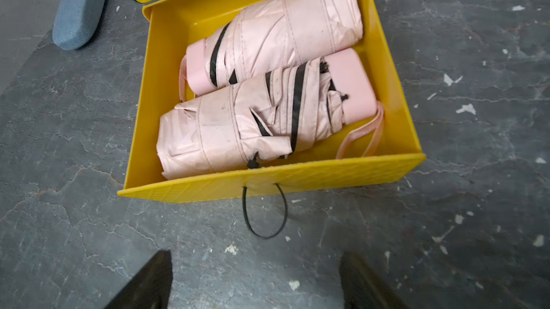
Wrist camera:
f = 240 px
The left/right gap between the gripper fingers and the lowest yellow drawer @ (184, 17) measures 9.2 centimetres left.
The along-axis distance from the fingertips to the lowest yellow drawer works out to 23.3 centimetres.
